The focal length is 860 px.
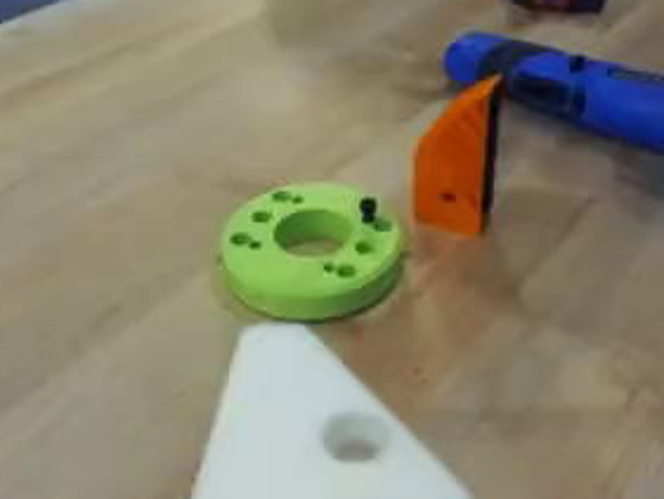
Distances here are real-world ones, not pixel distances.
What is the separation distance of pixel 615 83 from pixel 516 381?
22.2 cm

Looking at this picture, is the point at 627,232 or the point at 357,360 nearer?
the point at 357,360

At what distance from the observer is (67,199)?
0.493 meters

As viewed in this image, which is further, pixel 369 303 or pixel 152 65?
pixel 152 65

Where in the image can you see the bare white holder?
[327,490]

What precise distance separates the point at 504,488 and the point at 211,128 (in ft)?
1.006

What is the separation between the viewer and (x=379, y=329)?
0.403m

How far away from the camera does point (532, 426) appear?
1.162 ft

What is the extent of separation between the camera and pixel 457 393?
0.370m

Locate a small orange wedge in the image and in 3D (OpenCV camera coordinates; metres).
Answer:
[457, 159], at (0.064, -0.046, 0.431)

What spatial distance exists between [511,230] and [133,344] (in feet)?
0.651

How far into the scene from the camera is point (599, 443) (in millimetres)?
345

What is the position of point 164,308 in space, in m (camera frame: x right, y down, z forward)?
(-0.077, 0.027, 0.422)

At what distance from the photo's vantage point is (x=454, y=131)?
42.2 cm

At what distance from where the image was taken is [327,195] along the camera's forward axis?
45.3 cm

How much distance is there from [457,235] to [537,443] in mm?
140

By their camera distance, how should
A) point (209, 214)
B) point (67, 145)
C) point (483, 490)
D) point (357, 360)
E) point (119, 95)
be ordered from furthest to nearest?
point (119, 95), point (67, 145), point (209, 214), point (357, 360), point (483, 490)

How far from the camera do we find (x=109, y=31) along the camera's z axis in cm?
65.7

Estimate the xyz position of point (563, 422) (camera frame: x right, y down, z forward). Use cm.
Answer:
(9.7, 7.3, 35.4)
